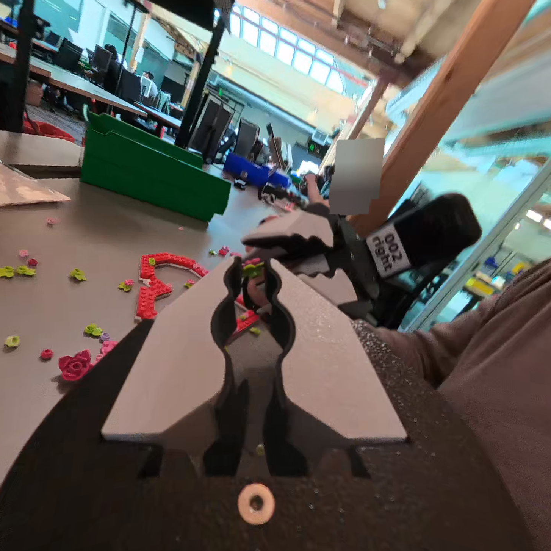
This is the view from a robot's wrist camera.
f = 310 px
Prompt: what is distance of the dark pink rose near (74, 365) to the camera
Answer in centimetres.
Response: 20.5 cm

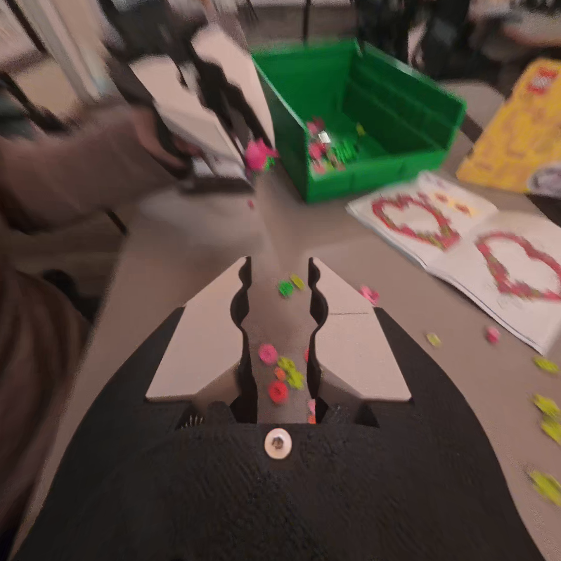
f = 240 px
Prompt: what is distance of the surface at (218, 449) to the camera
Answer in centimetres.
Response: 4.9 cm

